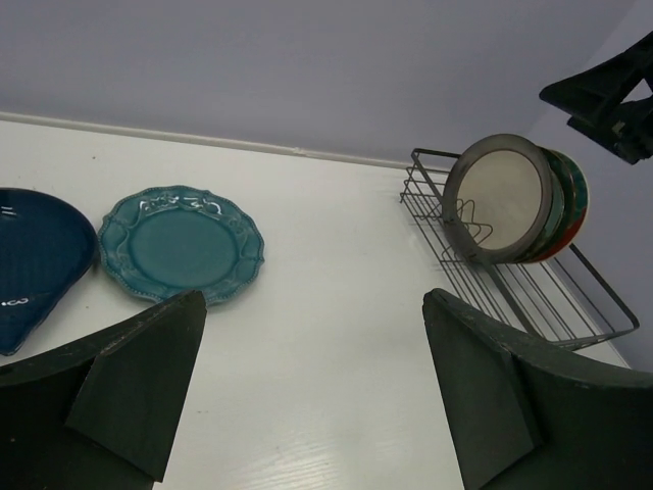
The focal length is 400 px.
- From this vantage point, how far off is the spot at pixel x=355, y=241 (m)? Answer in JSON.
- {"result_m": 0.658}
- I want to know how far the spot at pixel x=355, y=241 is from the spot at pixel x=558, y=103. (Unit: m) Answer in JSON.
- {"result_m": 0.351}
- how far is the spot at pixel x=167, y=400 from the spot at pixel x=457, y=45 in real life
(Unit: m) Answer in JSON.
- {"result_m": 0.795}
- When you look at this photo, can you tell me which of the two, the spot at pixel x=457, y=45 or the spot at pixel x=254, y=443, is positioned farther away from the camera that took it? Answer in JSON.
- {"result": "spot at pixel x=457, y=45"}
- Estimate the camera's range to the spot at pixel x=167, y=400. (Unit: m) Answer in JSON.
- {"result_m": 0.117}
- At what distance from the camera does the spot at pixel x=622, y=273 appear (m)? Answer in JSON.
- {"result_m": 0.779}
